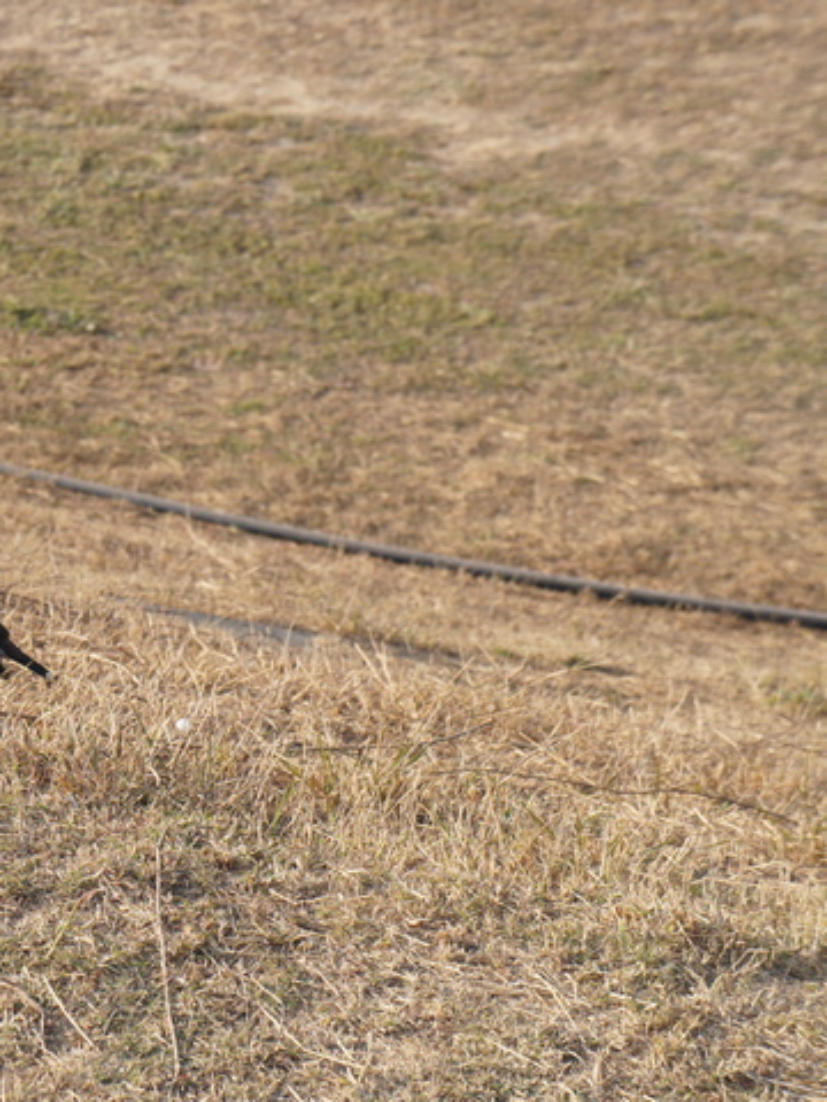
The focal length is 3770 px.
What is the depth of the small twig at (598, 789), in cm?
380.0
